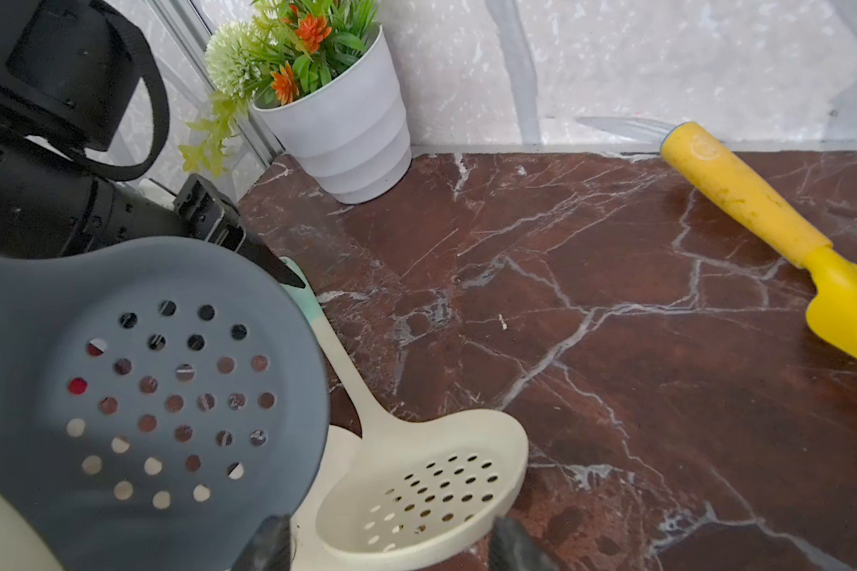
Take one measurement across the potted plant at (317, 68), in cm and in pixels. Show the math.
Real size: about 16.8 cm
Edges: (210, 40), (399, 90)
Apparent size = sqrt((399 - 210)^2 + (90 - 40)^2) = 196 px
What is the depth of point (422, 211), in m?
0.403
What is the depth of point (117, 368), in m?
0.153
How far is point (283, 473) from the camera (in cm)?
15.8
